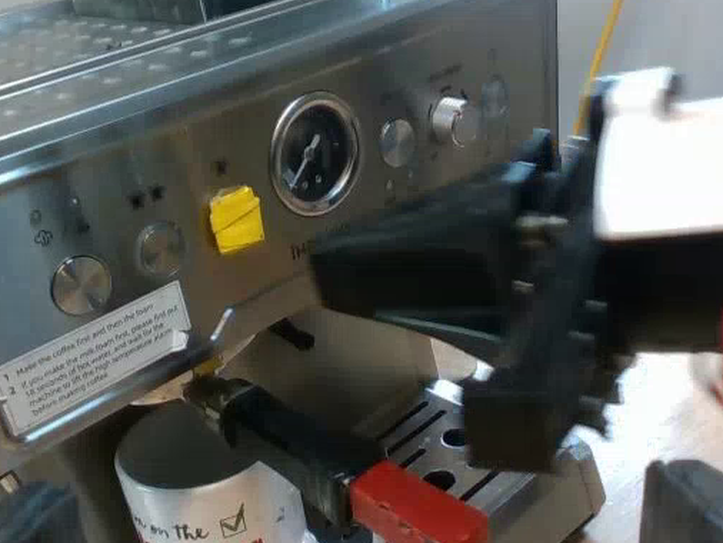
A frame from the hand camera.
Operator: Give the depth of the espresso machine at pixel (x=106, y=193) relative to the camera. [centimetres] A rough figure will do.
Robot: Looks like 28 cm.
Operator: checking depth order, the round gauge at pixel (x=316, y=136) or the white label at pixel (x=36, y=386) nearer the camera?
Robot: The white label.
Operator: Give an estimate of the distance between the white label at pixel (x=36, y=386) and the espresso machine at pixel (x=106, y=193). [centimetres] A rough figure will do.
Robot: Close to 7 cm.
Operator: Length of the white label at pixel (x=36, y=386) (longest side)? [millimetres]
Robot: 69 mm or so.
